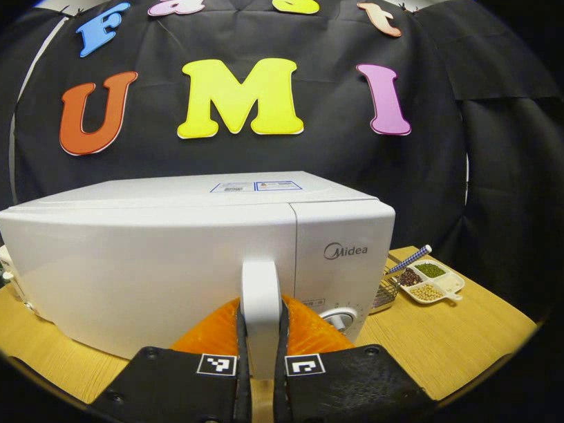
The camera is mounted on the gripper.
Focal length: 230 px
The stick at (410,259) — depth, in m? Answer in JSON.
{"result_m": 0.276}
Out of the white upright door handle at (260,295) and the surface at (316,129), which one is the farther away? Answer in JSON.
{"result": "surface at (316,129)"}
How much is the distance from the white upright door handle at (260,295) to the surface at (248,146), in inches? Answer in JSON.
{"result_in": 20.7}
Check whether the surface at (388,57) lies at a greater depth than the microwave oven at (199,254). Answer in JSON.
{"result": true}
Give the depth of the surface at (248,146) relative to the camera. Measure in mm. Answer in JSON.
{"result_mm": 566}
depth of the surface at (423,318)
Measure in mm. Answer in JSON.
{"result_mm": 271}
